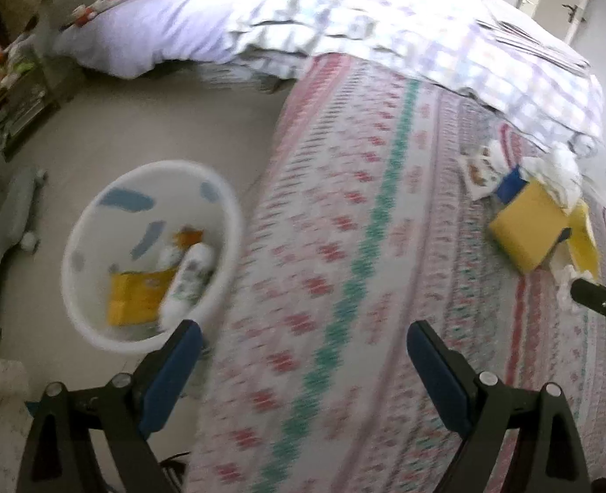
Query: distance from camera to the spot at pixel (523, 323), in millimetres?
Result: 175mm
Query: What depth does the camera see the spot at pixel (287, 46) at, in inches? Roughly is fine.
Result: 14in
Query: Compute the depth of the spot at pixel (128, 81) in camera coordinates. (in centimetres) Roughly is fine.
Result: 86cm
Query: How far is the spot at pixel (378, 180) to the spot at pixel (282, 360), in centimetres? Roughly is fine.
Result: 17cm
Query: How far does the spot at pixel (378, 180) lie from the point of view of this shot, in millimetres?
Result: 231mm
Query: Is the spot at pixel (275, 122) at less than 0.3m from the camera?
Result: No
